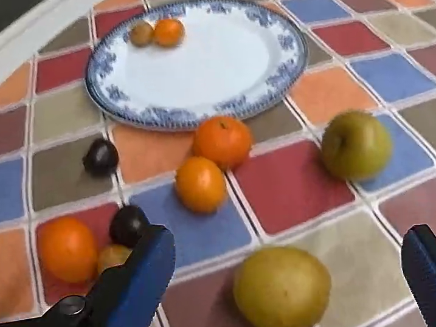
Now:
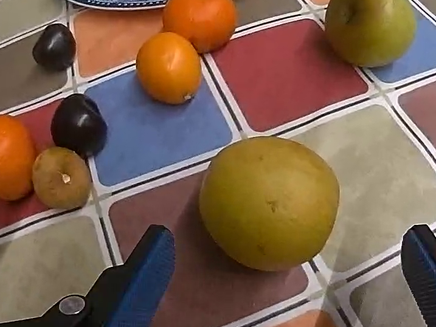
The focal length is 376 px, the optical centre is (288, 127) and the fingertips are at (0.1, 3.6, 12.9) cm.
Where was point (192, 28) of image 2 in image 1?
[218, 153]
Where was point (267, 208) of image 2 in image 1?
[281, 294]
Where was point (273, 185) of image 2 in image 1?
[284, 278]
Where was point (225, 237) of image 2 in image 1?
[253, 314]
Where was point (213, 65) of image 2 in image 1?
[234, 181]
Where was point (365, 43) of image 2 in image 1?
[351, 167]
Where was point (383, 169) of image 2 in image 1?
[366, 262]
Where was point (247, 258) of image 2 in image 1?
out of view
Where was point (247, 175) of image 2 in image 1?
[266, 273]
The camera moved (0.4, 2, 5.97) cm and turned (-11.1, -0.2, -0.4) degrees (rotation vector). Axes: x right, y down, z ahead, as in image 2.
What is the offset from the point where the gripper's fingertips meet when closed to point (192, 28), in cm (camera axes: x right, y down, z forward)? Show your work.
In image 1: (218, 153)
Lens distortion: too large to triangulate
Estimated depth ≈ 18.3 cm
Right of the camera ≈ -4.9 cm
Down from the camera ≈ -5.1 cm
Offset = (right, down, depth) - fingertips = (-4.9, -5.1, 18.3) - (0.1, 3.6, 12.9) = (-5.0, -8.7, 5.4) cm
Between the fingers? no
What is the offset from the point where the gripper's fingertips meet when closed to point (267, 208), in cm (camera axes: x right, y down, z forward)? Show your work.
In image 1: (281, 294)
Lens distortion: too large to triangulate
Estimated depth ≈ 11.2 cm
Right of the camera = (x - centre x) * depth / focal length = (267 - 288) * 11.2 / 376 = -0.6 cm
Down from the camera = (y - centre y) * depth / focal length = (208 - 127) * 11.2 / 376 = 2.4 cm
Offset = (right, down, depth) - fingertips = (-0.6, 2.4, 11.2) - (0.1, 3.6, 12.9) = (-0.7, -1.2, -1.7) cm
Between the fingers? maybe
